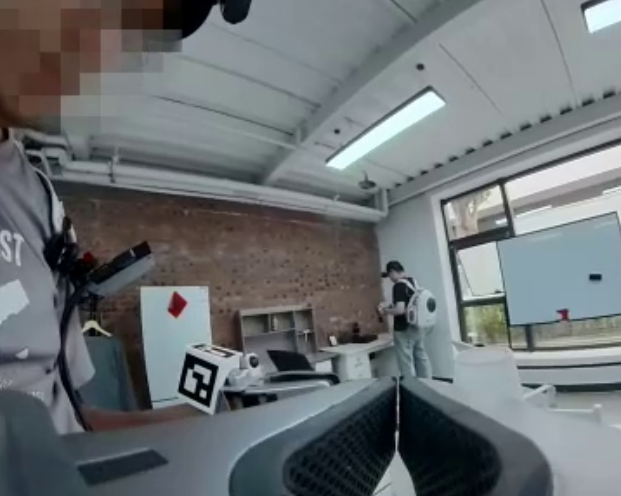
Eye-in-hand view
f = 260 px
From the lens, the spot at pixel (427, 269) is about 131.3 inches away.
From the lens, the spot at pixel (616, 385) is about 45.4 inches away.
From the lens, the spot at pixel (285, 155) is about 102.5 inches away.
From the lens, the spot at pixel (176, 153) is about 107.2 inches away.
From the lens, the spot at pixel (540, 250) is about 69.3 inches away.
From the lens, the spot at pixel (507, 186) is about 102.1 inches away.
